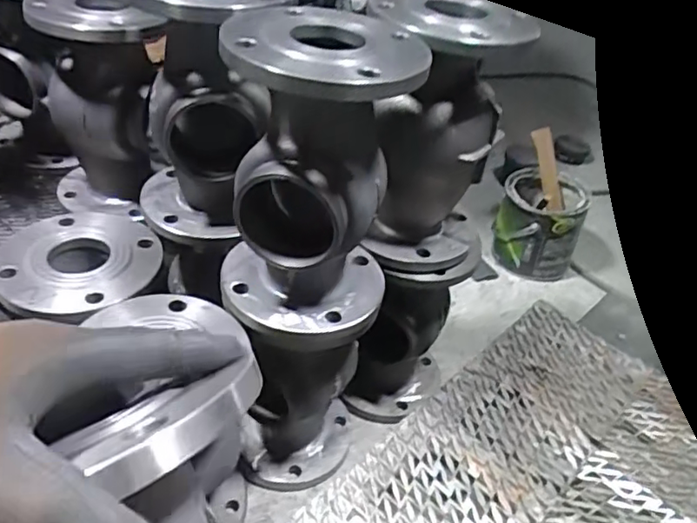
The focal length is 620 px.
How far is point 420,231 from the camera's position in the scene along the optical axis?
75.4cm

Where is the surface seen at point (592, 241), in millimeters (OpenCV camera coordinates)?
(543, -44, 1375)

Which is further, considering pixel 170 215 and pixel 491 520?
pixel 170 215

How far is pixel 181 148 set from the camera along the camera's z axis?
713 millimetres

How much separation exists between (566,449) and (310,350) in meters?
0.298

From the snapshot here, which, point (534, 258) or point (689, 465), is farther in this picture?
point (534, 258)

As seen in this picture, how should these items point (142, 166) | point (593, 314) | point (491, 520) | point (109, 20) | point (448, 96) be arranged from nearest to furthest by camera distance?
point (491, 520) < point (448, 96) < point (109, 20) < point (142, 166) < point (593, 314)

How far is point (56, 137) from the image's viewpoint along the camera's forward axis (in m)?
0.890

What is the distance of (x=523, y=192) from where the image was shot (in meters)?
1.278

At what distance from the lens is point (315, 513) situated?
568 millimetres

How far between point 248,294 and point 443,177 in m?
0.251

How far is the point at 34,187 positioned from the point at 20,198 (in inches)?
1.11

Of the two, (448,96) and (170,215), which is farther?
(170,215)

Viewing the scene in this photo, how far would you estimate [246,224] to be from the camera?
1.963ft

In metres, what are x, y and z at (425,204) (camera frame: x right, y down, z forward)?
(0.090, -0.067, 0.722)

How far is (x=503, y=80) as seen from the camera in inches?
80.33

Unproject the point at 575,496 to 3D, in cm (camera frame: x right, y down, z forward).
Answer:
(23.0, 23.8, 62.6)

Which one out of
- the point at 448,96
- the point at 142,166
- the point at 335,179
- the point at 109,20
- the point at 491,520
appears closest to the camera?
the point at 335,179

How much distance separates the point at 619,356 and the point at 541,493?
25.4 centimetres

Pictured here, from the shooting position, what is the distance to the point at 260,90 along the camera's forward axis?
0.682 metres

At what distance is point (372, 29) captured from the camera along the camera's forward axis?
54.8 centimetres

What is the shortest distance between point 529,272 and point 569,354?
0.470 meters

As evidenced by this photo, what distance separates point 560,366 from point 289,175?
0.435 m
